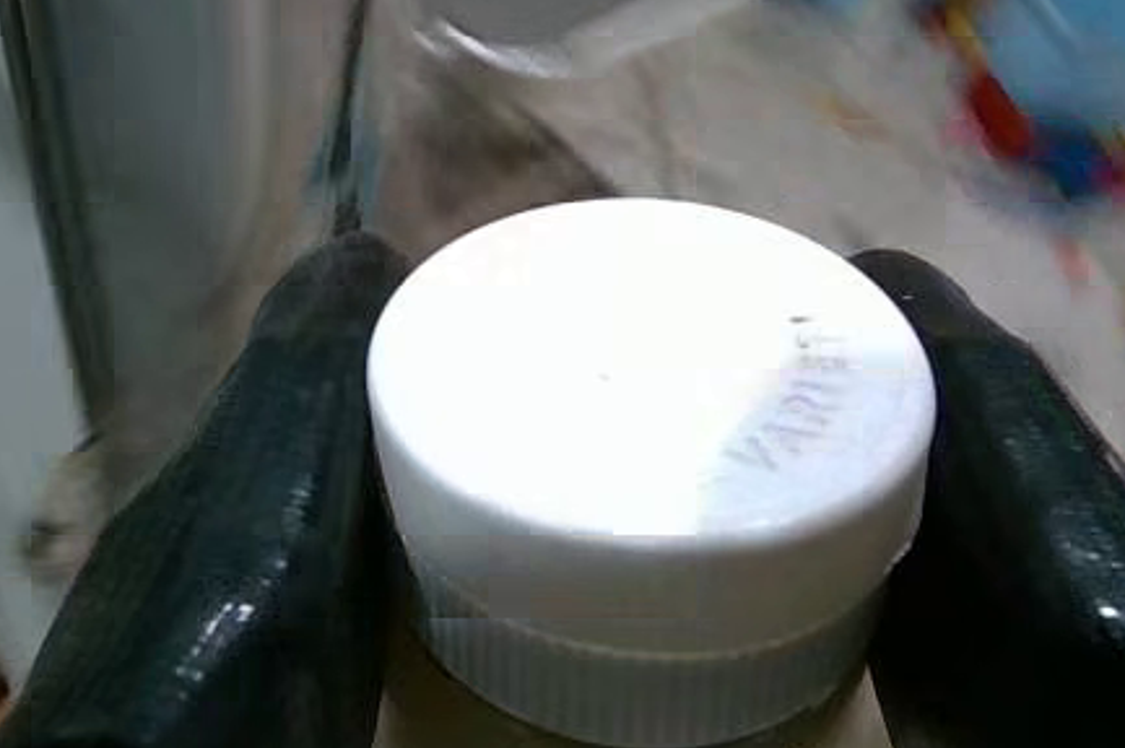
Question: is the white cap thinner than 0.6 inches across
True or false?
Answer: False

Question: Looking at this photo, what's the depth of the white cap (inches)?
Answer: The white cap sits about 2.5 inches away.

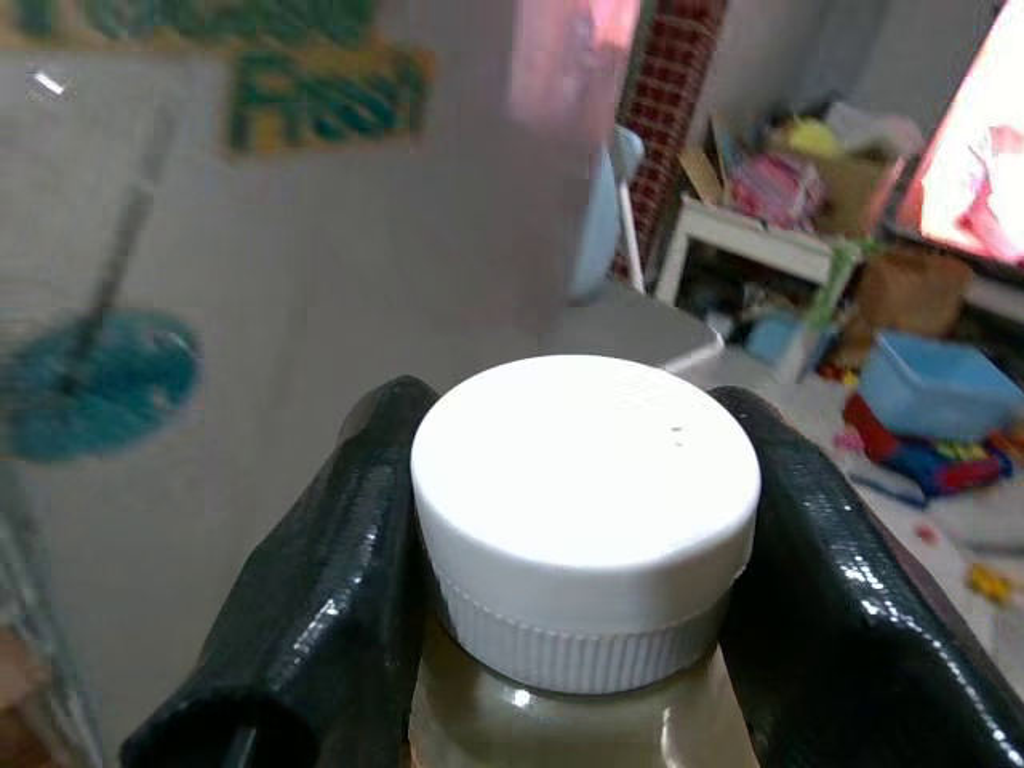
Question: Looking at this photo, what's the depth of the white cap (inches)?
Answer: The white cap sits about 2.4 inches away.

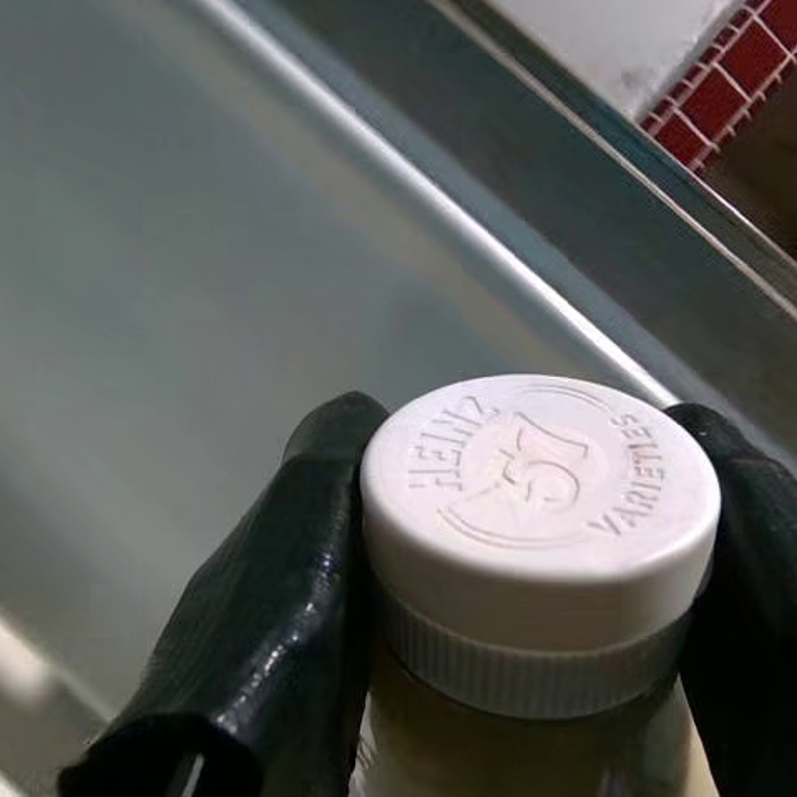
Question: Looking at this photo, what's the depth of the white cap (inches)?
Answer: The white cap sits about 2.6 inches away.

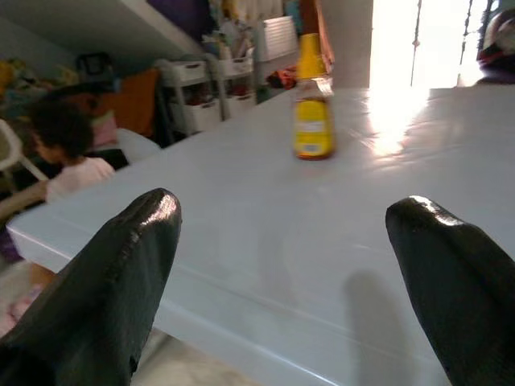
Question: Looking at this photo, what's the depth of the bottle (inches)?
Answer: The bottle sits about 17.4 inches away.

